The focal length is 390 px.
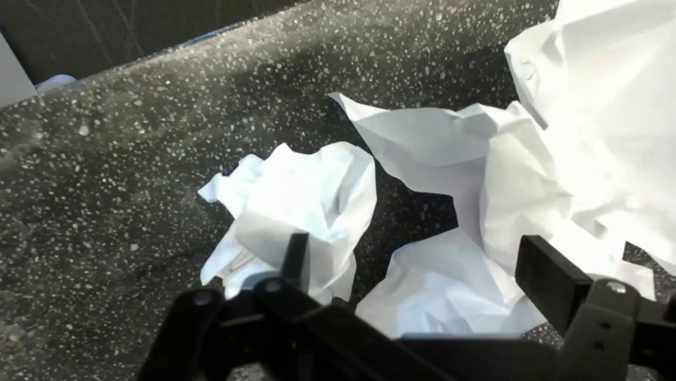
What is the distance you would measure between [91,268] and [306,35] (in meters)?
0.191

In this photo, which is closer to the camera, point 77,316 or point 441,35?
point 441,35

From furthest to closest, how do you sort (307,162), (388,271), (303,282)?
(388,271) > (307,162) > (303,282)

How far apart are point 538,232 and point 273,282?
0.123 m

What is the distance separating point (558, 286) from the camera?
129 millimetres

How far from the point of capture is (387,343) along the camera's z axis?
8.4cm

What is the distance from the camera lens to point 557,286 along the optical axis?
0.426 feet

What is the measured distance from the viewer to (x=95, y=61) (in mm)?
973

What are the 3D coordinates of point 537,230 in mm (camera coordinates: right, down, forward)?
(89, 18, 173)

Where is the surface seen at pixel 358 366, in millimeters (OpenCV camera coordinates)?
(4, 35, 77)

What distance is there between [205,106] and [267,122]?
0.115 feet

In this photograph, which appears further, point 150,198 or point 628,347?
point 150,198

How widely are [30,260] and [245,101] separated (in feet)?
0.528

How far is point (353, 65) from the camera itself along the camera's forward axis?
8.84 inches

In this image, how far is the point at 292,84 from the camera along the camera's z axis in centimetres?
22.3

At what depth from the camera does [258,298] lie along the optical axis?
0.110 metres

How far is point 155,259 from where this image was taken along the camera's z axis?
0.244 meters

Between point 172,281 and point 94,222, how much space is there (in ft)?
0.189

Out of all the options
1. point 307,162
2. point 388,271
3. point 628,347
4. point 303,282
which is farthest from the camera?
point 388,271

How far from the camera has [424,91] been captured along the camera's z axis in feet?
0.770

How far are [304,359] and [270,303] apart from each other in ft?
0.063

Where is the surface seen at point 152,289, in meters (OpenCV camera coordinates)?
(-0.119, 0.064, 0.250)
